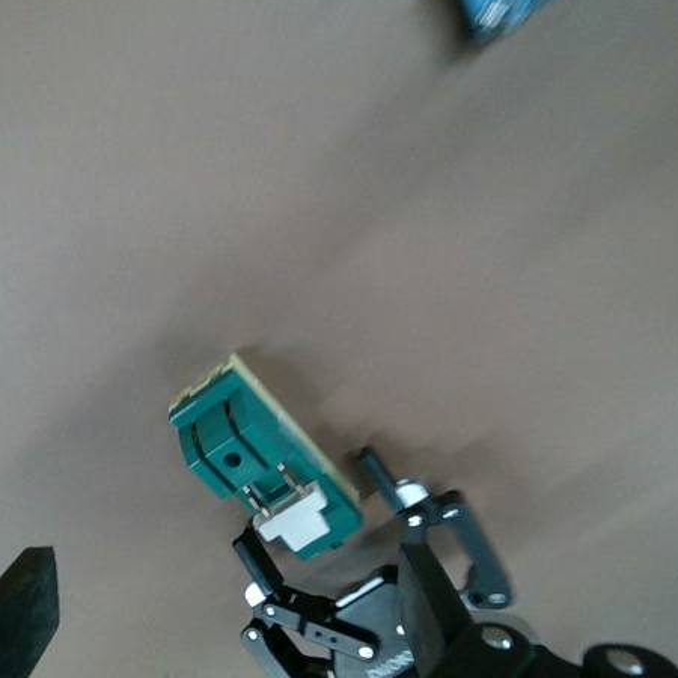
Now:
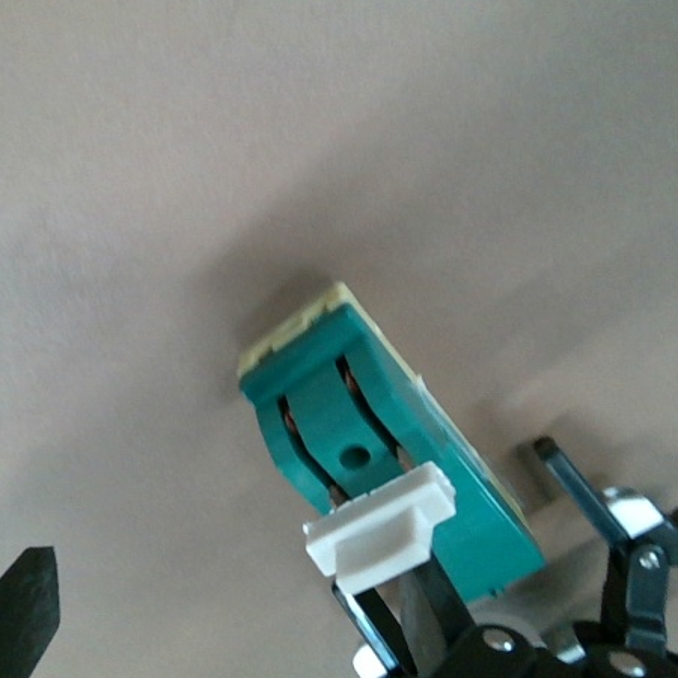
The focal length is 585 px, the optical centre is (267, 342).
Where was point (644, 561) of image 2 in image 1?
[412, 521]
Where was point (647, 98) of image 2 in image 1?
[407, 249]
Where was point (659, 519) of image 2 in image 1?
[424, 496]
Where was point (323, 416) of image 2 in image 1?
[214, 436]
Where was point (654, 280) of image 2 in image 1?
[425, 351]
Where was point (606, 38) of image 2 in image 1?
[380, 217]
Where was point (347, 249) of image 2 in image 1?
[235, 331]
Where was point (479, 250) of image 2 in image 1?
[317, 333]
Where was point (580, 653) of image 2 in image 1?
[379, 581]
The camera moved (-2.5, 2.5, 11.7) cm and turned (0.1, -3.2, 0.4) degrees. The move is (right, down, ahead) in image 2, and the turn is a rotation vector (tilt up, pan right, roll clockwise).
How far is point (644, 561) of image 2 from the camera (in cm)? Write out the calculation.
Match in image 1: (412, 521)
Lens distortion: small
Corrected for the turn = (412, 521) rotated by (-0.1, 3.2, -0.4) degrees = (449, 524)
Shift in x = 449 - 644 = -195 px
Pixels from centre = 449 - 267 = 182 px
Depth = (focal length · move right - pixels from centre · move ahead) / shift = (585 · (-2.5) - 182 · 11.7) / (-195) = (-1462.5 - 2129.4) / (-195) = -3591.9 / (-195) = 18.4 cm
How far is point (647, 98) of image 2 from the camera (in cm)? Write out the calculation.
Match in image 1: (407, 249)
Lens distortion: small
Corrected for the turn = (407, 249) rotated by (-0.1, 3.2, -0.4) degrees = (441, 248)
Shift in x = 441 - 647 = -206 px
Pixels from centre = 441 - 267 = 174 px
Depth = (focal length · move right - pixels from centre · move ahead) / shift = (585 · (-2.5) - 174 · 11.7) / (-206) = (-1462.5 - 2035.8) / (-206) = -3498.3 / (-206) = 17.0 cm
